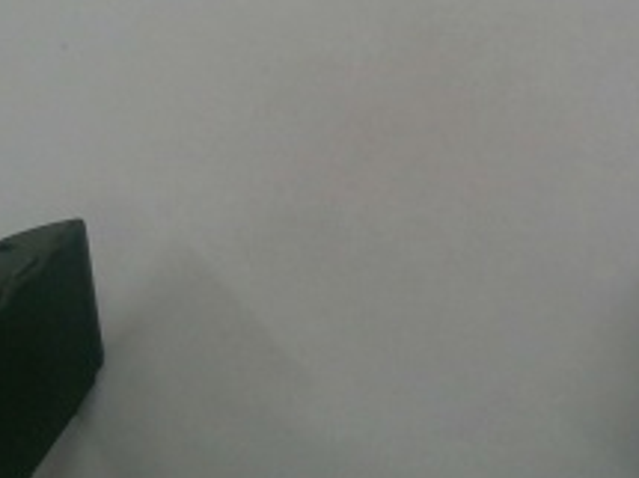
Prompt: Please tell me the depth of the spot at (468, 375) as seen from the camera.
A: 9.5 centimeters
B: 5.4 centimeters
Response: A

Prompt: When you look at this photo, can you tell me which of the two, the spot at (28, 423) or the spot at (271, 200), is positioned farther away from the camera that took it?
A: the spot at (28, 423)
B: the spot at (271, 200)
Response: B

Prompt: Using depth, how far is the spot at (28, 423) from the spot at (120, 191)?
A: 8.1 centimeters
B: 4.8 centimeters
Response: B

